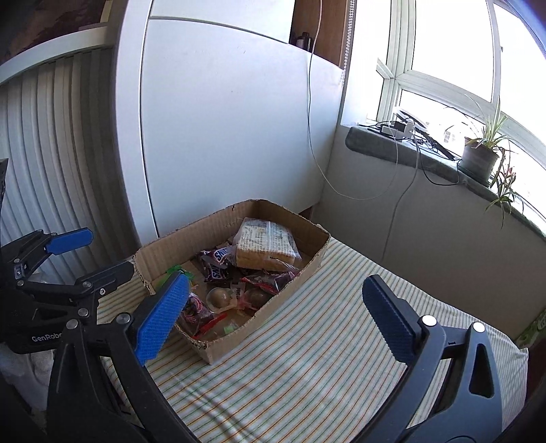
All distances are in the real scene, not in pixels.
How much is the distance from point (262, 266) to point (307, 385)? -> About 16.4 centimetres.
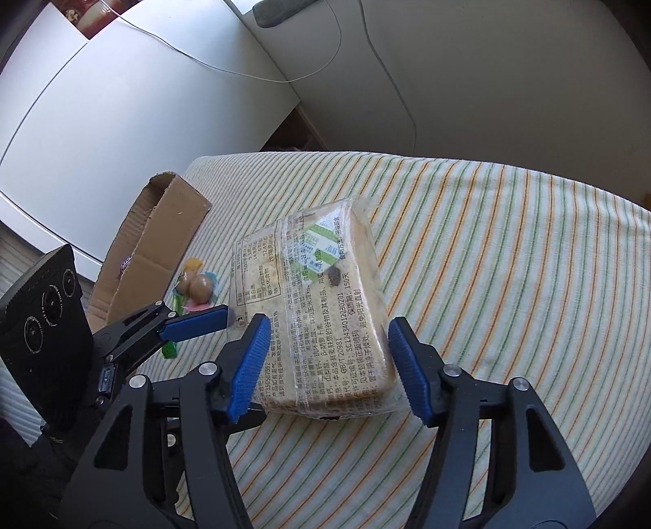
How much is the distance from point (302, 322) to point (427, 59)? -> About 48.0 centimetres.
